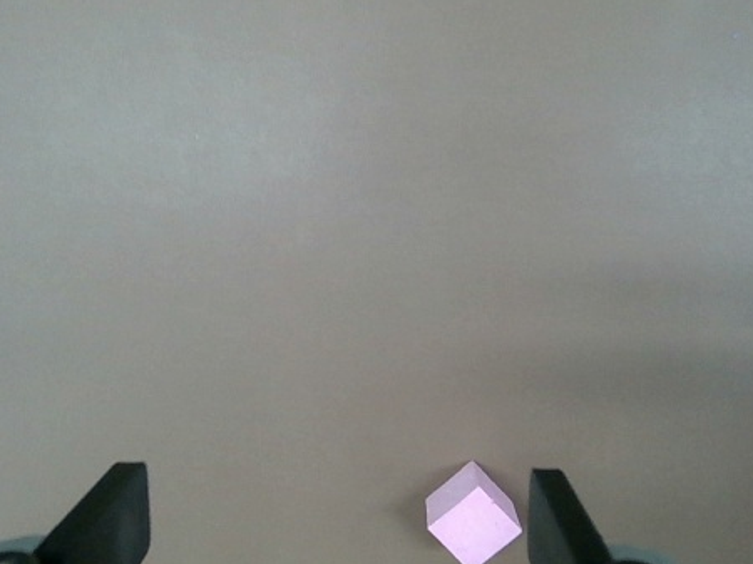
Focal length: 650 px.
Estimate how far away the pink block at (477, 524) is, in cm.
58.2
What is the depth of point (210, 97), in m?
0.621
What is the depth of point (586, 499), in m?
0.643
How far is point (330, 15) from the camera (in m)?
0.608
